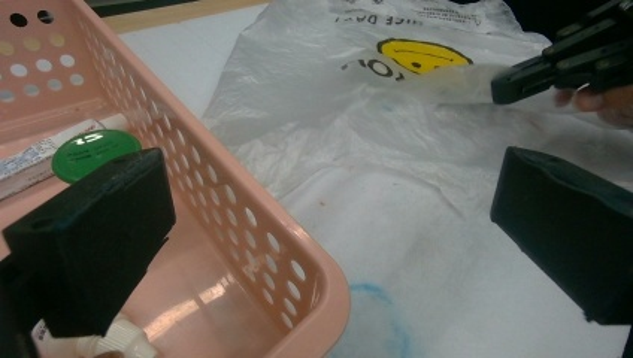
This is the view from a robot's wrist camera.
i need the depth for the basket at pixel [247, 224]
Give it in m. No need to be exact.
It's 0.14 metres away.
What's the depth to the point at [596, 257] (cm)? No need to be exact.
Approximately 6 centimetres.
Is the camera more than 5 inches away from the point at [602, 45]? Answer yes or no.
yes
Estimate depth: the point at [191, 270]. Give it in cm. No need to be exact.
I'd estimate 18 centimetres.
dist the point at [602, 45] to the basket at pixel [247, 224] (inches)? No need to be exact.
They're about 11 inches apart.
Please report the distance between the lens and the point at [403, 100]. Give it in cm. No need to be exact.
Its depth is about 32 centimetres.
